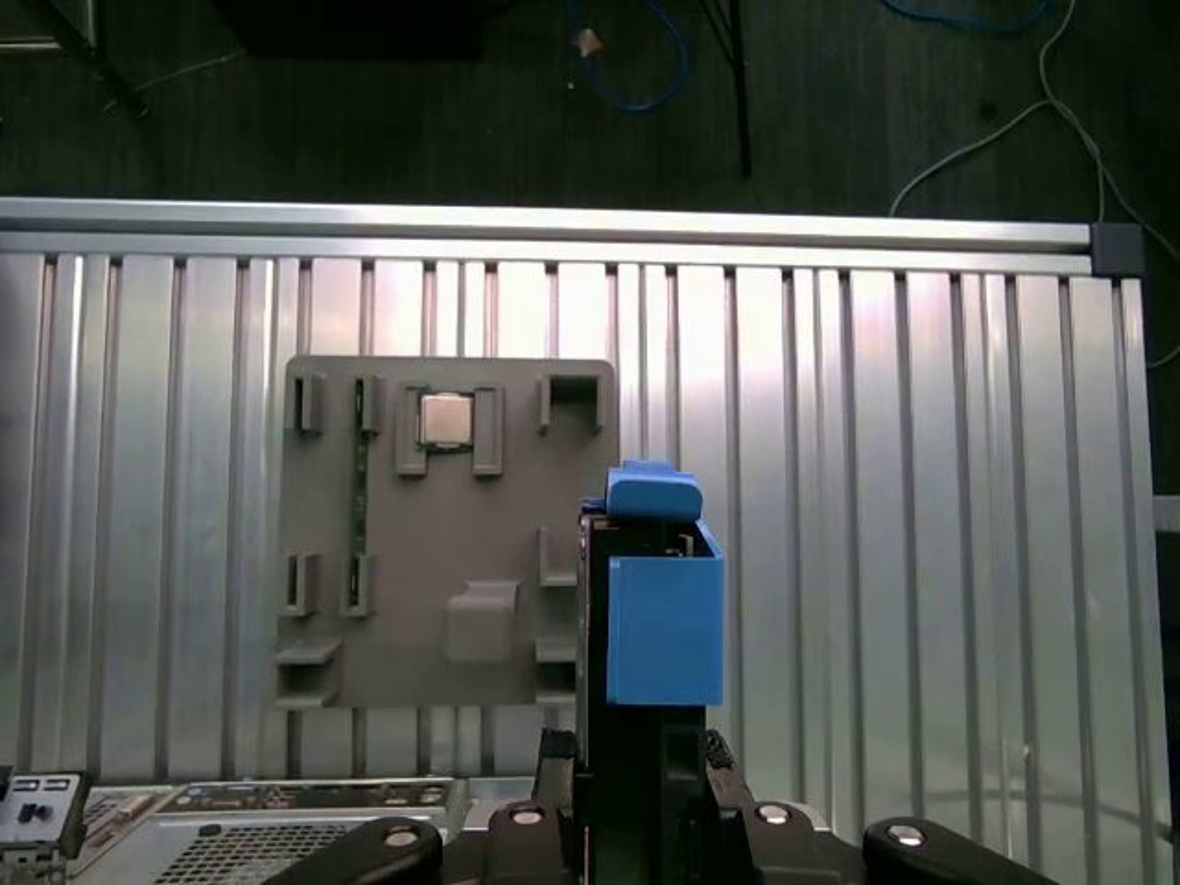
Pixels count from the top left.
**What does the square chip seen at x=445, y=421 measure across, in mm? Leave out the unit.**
32

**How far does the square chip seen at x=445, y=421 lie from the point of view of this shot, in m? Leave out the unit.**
0.449

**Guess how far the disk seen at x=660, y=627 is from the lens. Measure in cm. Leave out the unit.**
11.9

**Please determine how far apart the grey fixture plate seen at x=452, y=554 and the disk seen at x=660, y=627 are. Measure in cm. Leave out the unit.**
34.8

